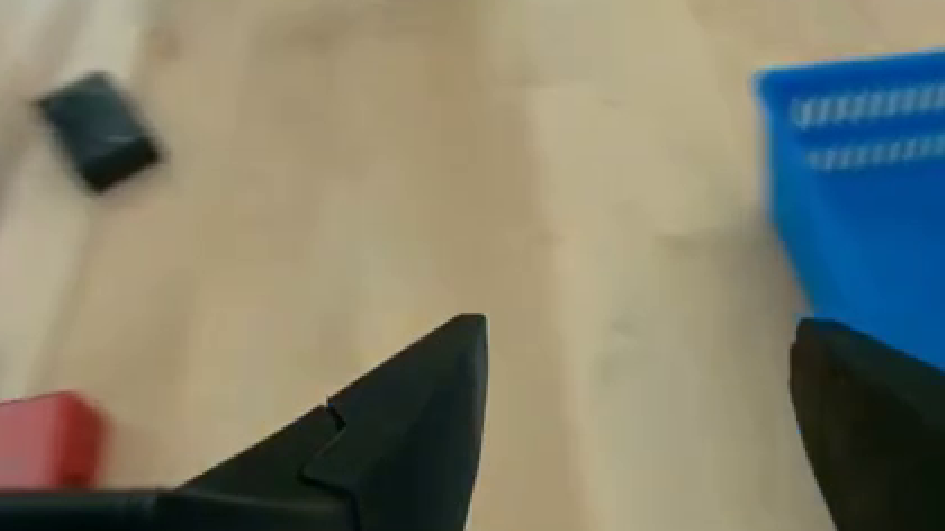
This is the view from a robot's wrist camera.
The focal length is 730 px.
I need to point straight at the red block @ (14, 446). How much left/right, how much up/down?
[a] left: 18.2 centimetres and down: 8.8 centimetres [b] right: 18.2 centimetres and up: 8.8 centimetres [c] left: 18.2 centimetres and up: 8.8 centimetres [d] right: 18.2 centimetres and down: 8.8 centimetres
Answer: [a] left: 18.2 centimetres and down: 8.8 centimetres
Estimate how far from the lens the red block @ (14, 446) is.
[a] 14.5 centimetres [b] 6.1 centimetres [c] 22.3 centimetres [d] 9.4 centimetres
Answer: [c] 22.3 centimetres
